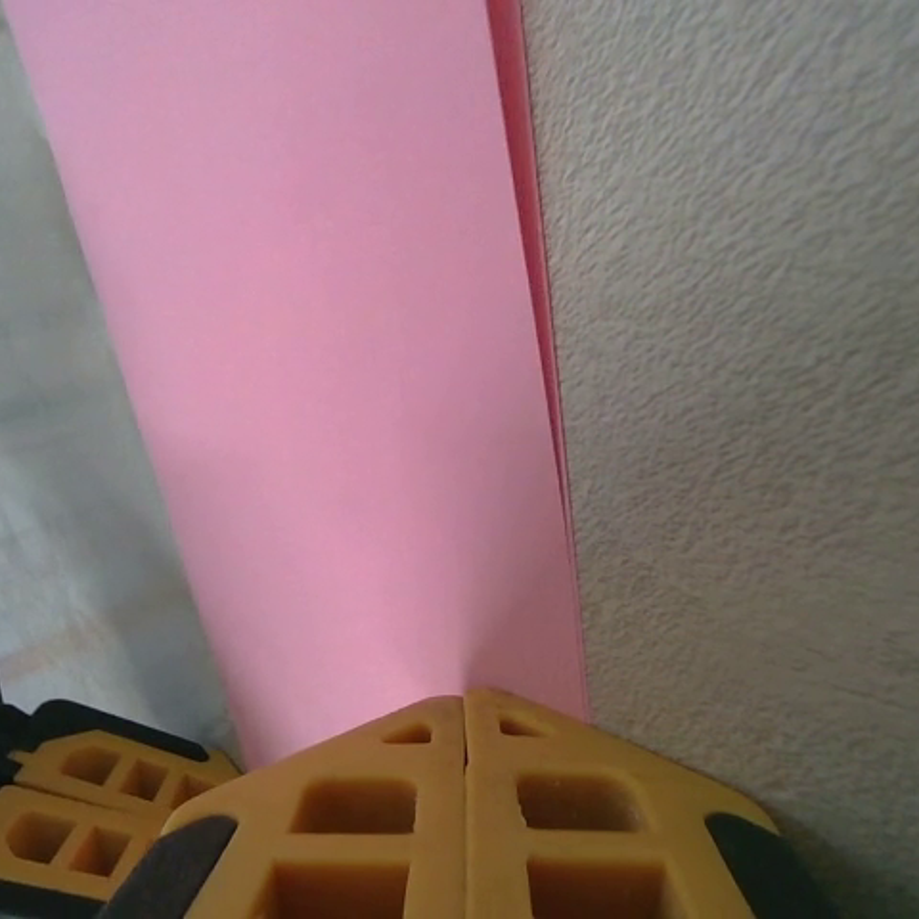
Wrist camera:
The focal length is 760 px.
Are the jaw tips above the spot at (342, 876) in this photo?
Yes.
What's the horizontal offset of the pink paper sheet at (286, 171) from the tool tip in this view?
Left: 22 millimetres.
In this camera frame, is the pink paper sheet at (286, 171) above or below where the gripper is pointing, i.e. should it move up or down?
Up.
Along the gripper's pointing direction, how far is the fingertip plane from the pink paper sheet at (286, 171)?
21 millimetres.
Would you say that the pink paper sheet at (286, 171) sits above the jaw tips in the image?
Yes.
